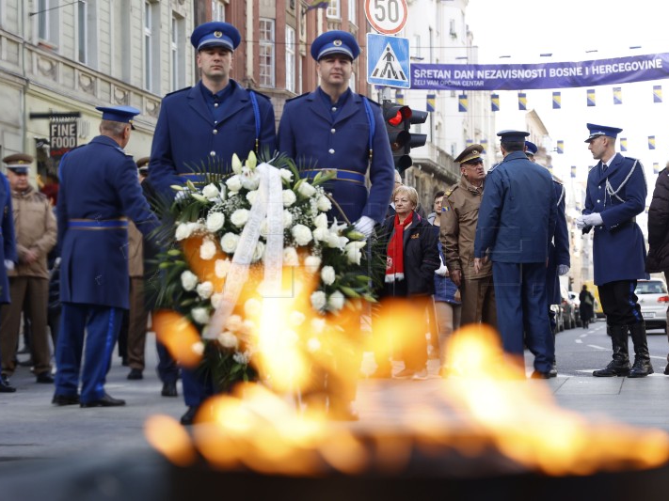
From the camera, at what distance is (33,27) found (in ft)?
78.4

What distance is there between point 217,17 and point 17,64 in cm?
1445

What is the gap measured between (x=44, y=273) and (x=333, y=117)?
16.7ft

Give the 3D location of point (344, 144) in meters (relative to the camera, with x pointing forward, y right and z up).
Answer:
(6.00, 0.05, 0.53)

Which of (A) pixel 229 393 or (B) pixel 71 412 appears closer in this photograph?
(A) pixel 229 393

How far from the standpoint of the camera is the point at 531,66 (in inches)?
1124

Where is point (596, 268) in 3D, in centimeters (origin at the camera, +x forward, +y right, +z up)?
(964, 210, -14)

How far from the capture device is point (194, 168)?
5762mm

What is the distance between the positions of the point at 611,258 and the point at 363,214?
4.20m

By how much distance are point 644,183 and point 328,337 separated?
5.22m

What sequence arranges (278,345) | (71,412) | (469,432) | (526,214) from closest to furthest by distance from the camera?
1. (469,432)
2. (278,345)
3. (71,412)
4. (526,214)

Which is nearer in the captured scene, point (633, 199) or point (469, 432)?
point (469, 432)

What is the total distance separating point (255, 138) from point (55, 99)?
64.4 feet

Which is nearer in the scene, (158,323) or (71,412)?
(158,323)

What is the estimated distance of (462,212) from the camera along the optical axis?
10100 mm

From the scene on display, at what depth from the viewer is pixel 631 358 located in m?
12.7

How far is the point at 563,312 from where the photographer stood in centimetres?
3358

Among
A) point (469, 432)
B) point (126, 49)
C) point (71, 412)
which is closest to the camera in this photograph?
point (469, 432)

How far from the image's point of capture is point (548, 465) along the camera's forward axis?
153 centimetres

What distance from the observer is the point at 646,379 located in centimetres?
930

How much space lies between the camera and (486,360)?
9985 millimetres

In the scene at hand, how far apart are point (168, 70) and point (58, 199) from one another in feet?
83.0

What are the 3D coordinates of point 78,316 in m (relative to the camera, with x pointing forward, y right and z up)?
(7.45, -1.59, -0.41)
